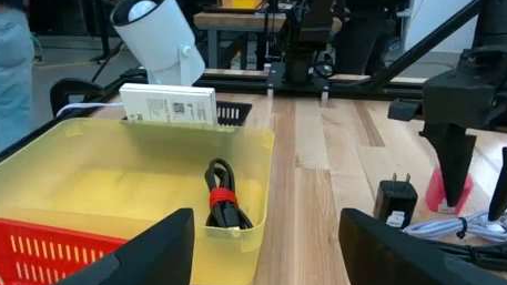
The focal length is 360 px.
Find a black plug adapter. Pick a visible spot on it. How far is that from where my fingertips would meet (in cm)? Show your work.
Where the fingertips would meet: at (270, 226), depth ≈ 11.0 cm
Black plug adapter: at (396, 200), depth ≈ 34.9 cm
Forward = object depth - fingertip depth = 34.9 - 11.0 = 23.9 cm
Right of the fingertips ≈ 14.5 cm
Down from the fingertips ≈ 1.6 cm
Total distance = √(forward² + right² + down²) = √(23.9² + 14.5² + 1.6²) = 28.0 cm
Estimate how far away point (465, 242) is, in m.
0.342
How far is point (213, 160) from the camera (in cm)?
41.1
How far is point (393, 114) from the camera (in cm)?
37.5
